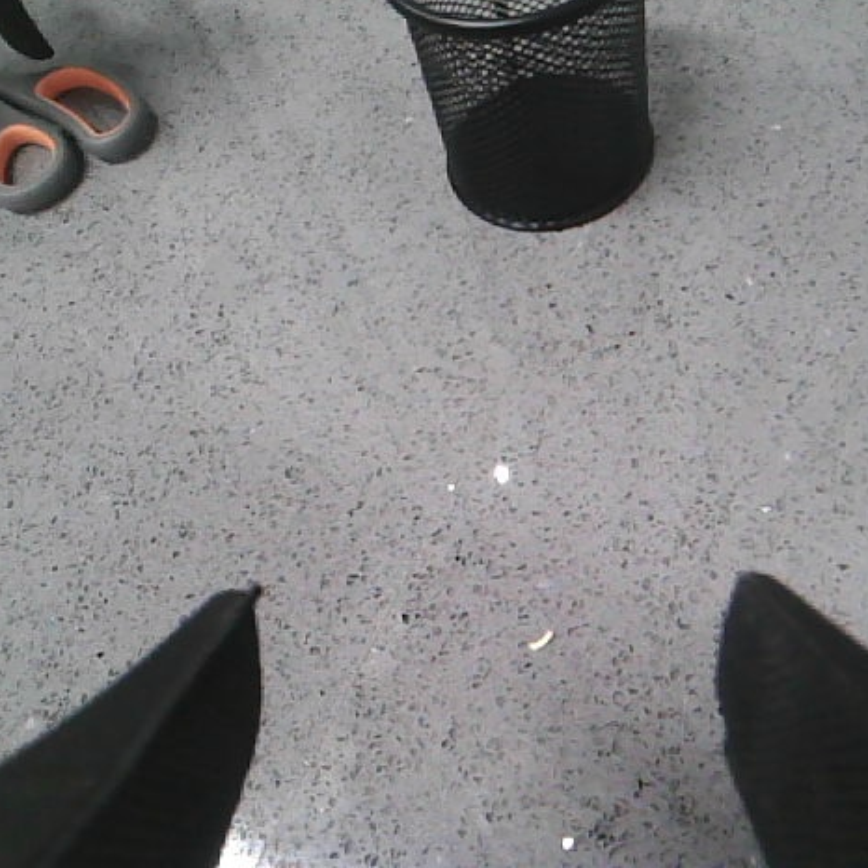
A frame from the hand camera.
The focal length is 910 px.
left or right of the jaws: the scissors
Left

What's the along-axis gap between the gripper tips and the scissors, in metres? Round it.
0.34 m

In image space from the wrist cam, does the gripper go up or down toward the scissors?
Up

